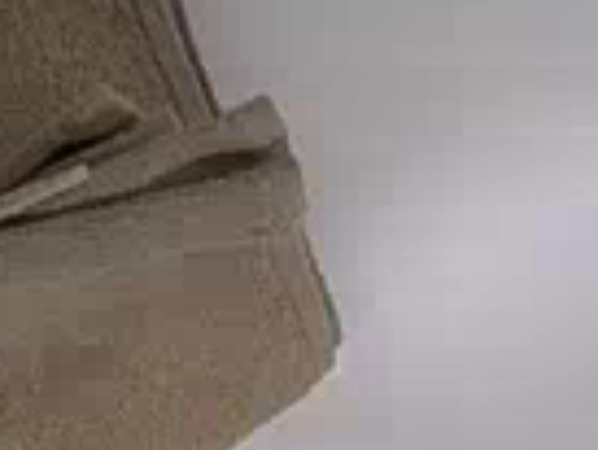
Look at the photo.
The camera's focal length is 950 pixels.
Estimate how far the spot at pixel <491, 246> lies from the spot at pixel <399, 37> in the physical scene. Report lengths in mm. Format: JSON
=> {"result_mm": 105}
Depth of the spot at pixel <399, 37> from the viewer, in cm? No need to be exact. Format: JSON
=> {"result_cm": 36}
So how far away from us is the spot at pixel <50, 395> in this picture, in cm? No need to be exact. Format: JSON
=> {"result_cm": 29}
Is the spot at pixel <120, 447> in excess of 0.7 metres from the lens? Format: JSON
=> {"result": false}
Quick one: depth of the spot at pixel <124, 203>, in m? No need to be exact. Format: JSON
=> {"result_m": 0.26}
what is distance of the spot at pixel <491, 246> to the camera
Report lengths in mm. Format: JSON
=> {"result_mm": 412}
